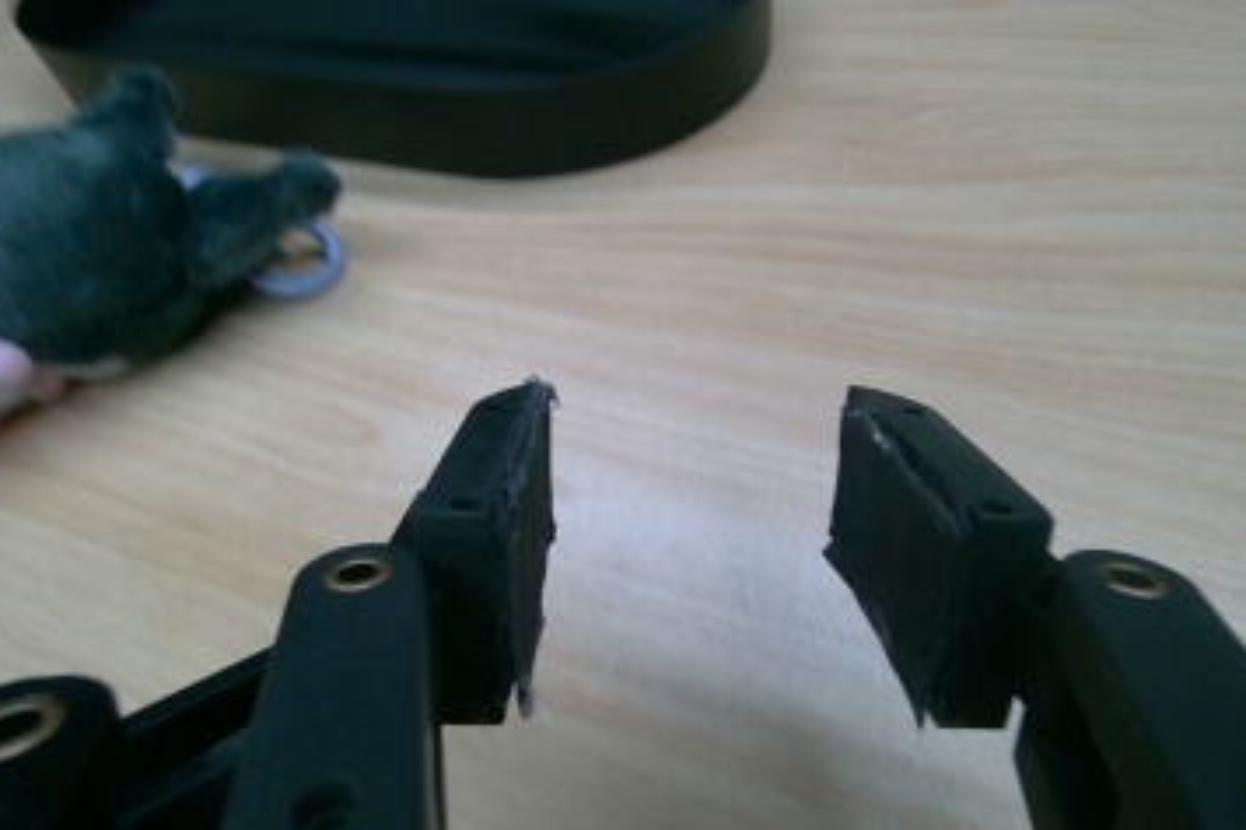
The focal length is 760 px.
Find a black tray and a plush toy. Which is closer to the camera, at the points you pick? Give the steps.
Black tray: at (505, 89), depth ≈ 20.6 cm
Plush toy: at (75, 253), depth ≈ 16.9 cm
Compare the depths: 16.9 < 20.6
Closer: plush toy
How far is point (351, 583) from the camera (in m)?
0.070
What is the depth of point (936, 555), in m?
0.077
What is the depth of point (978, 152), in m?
0.214
